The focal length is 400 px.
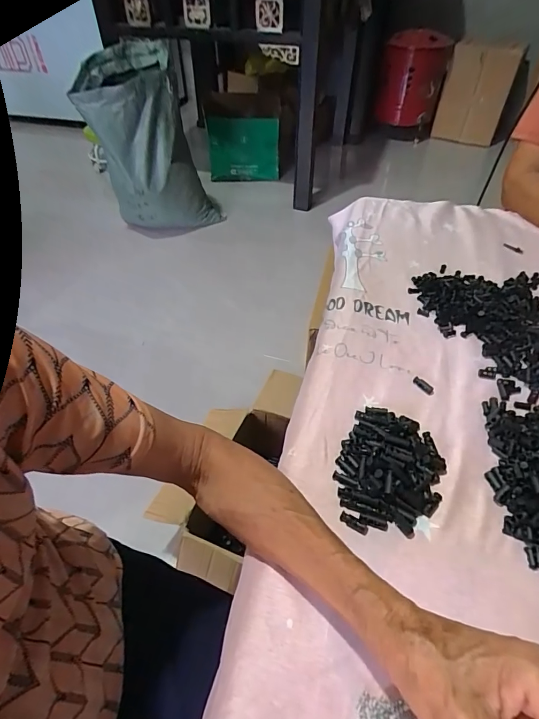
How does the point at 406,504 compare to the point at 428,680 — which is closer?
the point at 428,680

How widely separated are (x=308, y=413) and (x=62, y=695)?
0.328 m

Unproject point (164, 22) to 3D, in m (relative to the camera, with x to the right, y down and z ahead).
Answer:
(-0.349, -1.127, 1.326)

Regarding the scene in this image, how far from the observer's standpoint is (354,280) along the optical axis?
61.3cm

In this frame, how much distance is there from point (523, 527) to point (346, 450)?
0.166 metres

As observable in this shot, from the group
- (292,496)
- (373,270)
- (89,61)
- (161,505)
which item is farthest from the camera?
(89,61)

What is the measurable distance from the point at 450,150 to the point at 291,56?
1.565 metres

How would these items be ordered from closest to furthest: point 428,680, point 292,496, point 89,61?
point 428,680, point 292,496, point 89,61

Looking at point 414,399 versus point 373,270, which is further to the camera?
point 373,270

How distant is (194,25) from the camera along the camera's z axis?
4.298ft

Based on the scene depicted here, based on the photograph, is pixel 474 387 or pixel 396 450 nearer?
pixel 396 450

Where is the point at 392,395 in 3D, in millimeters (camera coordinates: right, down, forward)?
(143, 42, 464)

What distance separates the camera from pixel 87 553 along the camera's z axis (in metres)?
0.402

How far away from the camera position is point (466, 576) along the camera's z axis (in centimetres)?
33.6

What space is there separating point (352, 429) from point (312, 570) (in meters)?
0.167

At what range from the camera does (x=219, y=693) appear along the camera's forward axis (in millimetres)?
291

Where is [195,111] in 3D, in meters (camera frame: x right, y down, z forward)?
(-0.391, -1.318, 2.110)

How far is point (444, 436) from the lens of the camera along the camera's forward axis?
1.394 feet

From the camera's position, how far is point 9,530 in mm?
288

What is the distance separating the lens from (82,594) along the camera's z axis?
1.241 ft

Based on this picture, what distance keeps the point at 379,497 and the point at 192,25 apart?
159.2cm

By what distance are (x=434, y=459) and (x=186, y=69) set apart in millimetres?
2284

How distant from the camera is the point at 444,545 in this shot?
35.2cm
